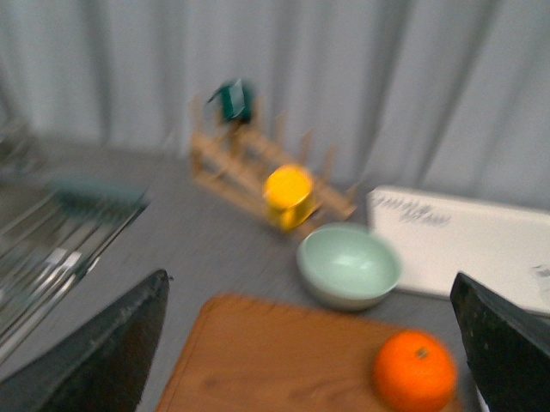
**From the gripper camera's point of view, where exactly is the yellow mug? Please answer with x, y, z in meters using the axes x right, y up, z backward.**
(0.022, 0.037, -0.509)

